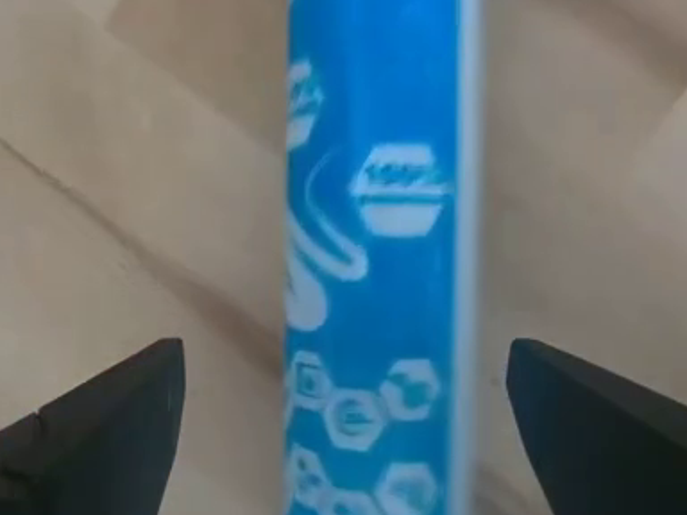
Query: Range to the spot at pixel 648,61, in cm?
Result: around 16.9 centimetres
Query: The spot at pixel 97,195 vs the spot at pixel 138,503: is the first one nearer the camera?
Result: nope
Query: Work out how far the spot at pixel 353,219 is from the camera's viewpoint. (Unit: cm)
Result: around 11.4 centimetres
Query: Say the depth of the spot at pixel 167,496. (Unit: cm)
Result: around 17.3 centimetres
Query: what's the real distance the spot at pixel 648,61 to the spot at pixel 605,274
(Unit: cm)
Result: around 6.1 centimetres
